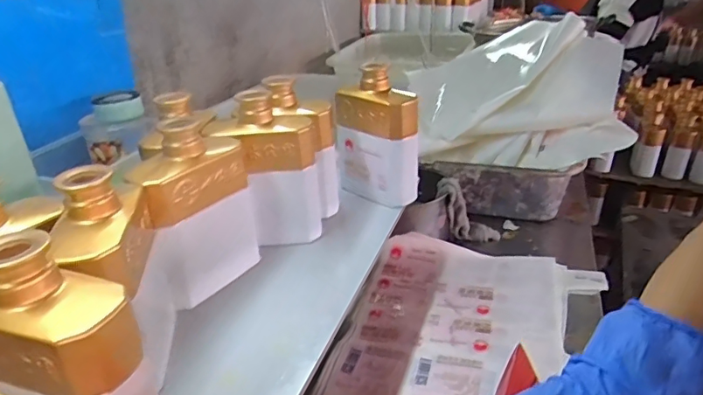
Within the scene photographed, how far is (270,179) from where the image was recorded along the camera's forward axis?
1.745ft

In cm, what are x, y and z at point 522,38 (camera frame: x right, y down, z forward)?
(32.7, -30.5, 98.2)

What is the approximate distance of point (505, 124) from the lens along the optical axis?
833mm

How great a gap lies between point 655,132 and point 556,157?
0.76m

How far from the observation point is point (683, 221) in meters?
1.16

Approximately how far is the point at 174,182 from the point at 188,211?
34mm

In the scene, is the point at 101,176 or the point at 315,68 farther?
the point at 315,68

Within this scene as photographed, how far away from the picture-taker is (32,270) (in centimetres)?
28.0

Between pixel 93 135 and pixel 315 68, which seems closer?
pixel 93 135

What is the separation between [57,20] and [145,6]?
178 millimetres

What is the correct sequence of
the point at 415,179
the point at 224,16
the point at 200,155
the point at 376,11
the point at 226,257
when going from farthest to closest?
the point at 376,11 > the point at 224,16 > the point at 415,179 > the point at 226,257 > the point at 200,155

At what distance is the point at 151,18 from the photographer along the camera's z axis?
0.84 m

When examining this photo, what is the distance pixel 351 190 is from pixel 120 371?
420 mm

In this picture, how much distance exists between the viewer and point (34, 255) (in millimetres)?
278

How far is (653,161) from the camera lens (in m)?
1.44

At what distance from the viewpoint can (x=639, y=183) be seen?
4.553 feet

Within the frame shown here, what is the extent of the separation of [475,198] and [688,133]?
776mm

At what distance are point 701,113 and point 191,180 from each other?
1.27 m

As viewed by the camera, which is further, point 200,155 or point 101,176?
point 200,155

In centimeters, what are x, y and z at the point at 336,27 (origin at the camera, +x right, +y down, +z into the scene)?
(-5.0, -55.8, 168.5)

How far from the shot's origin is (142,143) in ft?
1.63

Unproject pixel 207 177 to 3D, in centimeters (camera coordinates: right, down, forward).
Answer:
(-12.9, -1.8, 46.0)

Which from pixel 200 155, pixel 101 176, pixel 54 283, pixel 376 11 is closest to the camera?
pixel 54 283
